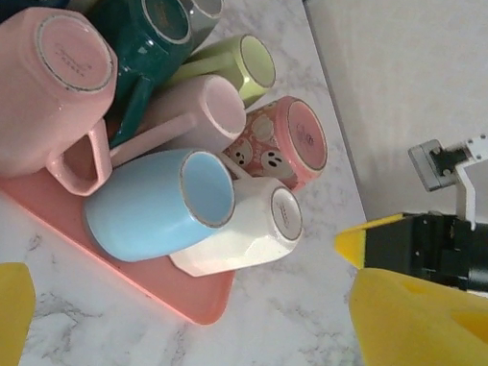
Sliding the white mug at x=242, y=232 toward the pink mug at x=27, y=98? Push it left or right, as the camera sees it?
left
A vertical line starts at the photo's centre and slides sideways. To cross the pink mug at x=27, y=98 before reaching a side edge, which way should it slide, right or left?
left
